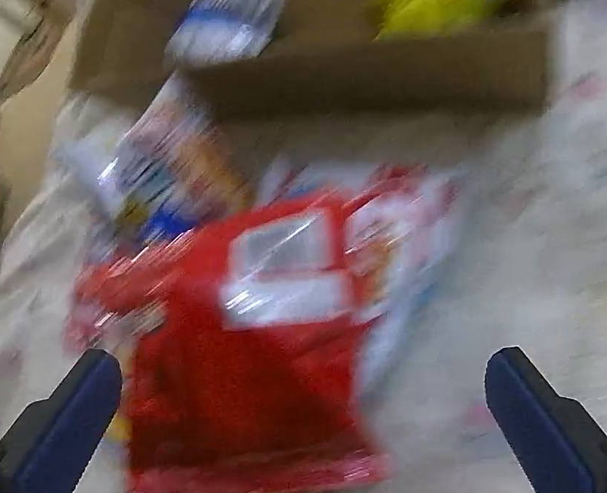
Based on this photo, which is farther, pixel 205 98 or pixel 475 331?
pixel 205 98

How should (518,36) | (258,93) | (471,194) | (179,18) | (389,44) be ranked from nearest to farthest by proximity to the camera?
1. (518,36)
2. (389,44)
3. (471,194)
4. (258,93)
5. (179,18)

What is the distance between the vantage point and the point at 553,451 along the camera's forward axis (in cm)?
7.1

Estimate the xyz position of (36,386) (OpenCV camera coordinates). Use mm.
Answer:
(-202, 108, 291)

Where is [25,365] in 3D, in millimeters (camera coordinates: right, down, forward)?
(-221, 98, 306)

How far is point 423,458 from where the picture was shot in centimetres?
16.9

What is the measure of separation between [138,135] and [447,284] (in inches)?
6.72

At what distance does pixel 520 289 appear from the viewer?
7.17 inches

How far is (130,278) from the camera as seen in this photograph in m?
0.156

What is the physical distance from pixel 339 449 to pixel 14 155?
198.6 cm

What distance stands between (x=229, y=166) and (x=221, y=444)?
5.73 inches

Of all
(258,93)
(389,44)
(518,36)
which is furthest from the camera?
(258,93)

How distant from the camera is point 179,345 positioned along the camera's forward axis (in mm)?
145

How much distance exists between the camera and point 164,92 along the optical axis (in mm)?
219

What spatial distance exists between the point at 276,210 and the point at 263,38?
17.9 centimetres

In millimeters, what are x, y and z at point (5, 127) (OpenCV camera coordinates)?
(-1465, -569, 1831)

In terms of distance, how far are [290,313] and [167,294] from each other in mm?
42

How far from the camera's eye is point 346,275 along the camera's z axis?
159 mm

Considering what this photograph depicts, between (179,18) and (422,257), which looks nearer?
(422,257)

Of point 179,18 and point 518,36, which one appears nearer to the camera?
point 518,36

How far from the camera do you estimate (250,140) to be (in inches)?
11.28

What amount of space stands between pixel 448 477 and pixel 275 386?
0.082 m

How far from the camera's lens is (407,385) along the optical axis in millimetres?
189
